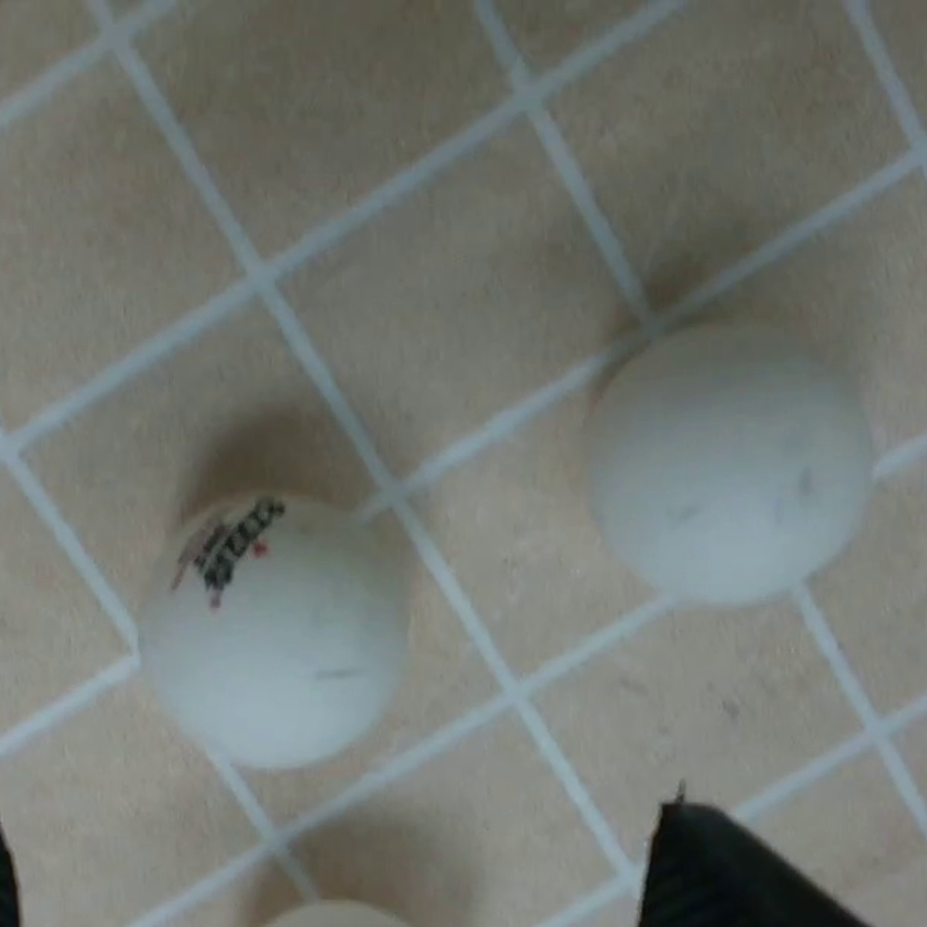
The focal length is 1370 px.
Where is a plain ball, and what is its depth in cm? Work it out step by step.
Position in the image: (727, 430)
Edges: (590, 465), (873, 465)
Size in the image = 873 - 590 = 283 px
True size ≈ 3.7 cm
Distance from the camera = focal length × true size / size in the image = 1370 × 3.7 / 283 = 17.9 cm
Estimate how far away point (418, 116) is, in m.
0.206
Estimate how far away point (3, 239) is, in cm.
20.7
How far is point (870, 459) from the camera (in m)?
0.189
